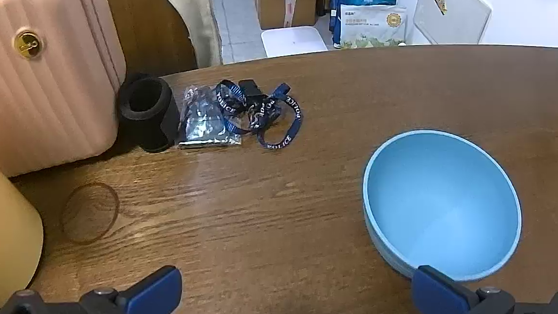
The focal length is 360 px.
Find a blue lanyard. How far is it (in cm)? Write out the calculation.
Position in the image: (263, 109)
Edge pixels: (222, 112), (302, 118)
Span in pixels = √((302 − 222)² + (118 − 112)²) = 80 px
True span ≈ 9.1 cm
Distance from the camera = focal length × true span ÷ span in pixels = 360 × 9.1 ÷ 80 = 41.0 cm
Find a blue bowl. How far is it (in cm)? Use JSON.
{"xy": [440, 205], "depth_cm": 34.2}
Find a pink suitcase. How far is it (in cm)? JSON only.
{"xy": [28, 67], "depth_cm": 24.2}
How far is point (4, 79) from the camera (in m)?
0.238
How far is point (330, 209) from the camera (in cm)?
35.0
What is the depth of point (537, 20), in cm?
79.1
